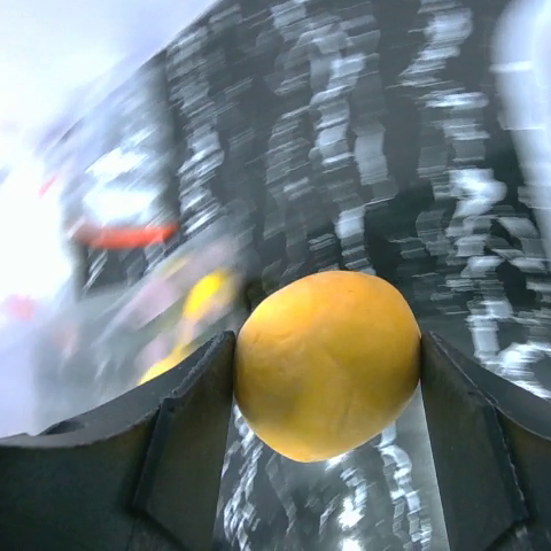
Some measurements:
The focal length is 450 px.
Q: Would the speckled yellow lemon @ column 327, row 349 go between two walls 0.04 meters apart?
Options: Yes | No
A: No
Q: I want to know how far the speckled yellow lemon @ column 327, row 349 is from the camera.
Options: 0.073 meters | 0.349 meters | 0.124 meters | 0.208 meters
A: 0.124 meters
